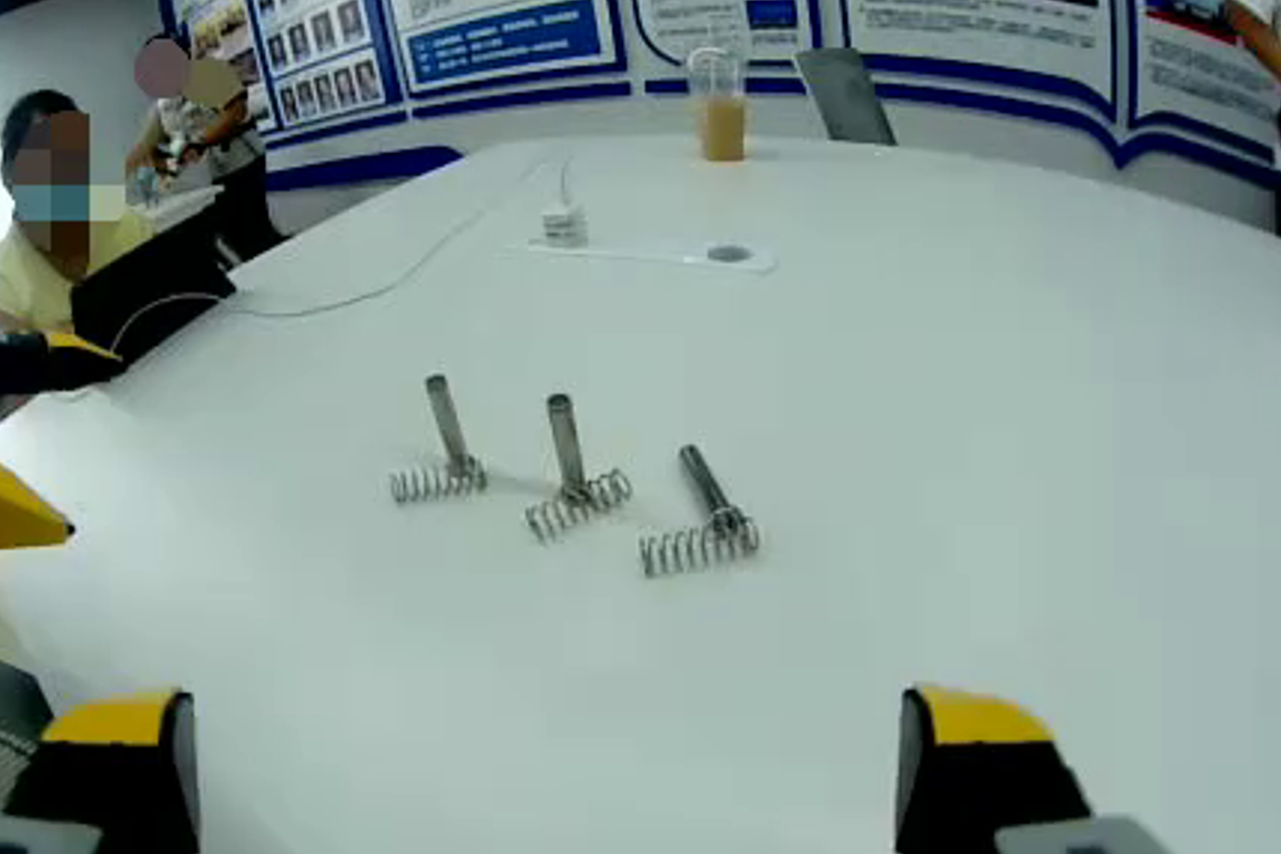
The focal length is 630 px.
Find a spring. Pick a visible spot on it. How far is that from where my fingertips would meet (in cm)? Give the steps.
Where the fingertips would meet: at (570, 690), depth ≈ 12.5 cm
Spring: at (610, 488), depth ≈ 31.4 cm
Ahead = object depth - fingertip depth = 31.4 - 12.5 = 18.9 cm
Right of the fingertips ≈ 2.6 cm
Down from the fingertips ≈ -1.9 cm
Total distance = sqrt(ahead^2 + right^2 + down^2) = sqrt(18.9^2 + 2.6^2 + (-1.9)^2) = 19.2 cm
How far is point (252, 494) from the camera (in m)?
0.359
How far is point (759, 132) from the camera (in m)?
2.067
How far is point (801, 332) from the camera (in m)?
0.414
